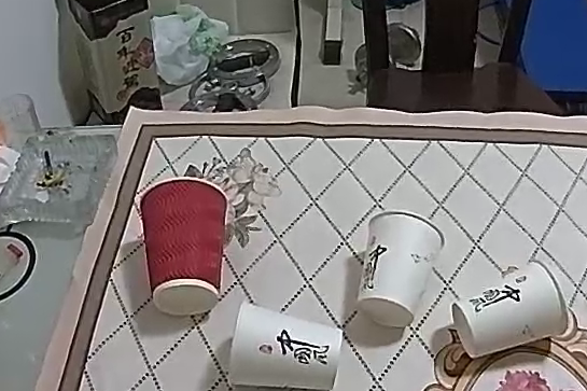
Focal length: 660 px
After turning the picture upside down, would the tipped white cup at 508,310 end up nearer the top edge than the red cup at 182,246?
yes
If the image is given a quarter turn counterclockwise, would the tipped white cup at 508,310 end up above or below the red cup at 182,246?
above
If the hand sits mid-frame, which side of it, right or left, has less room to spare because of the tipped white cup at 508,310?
right
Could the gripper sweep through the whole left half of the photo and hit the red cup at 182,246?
yes
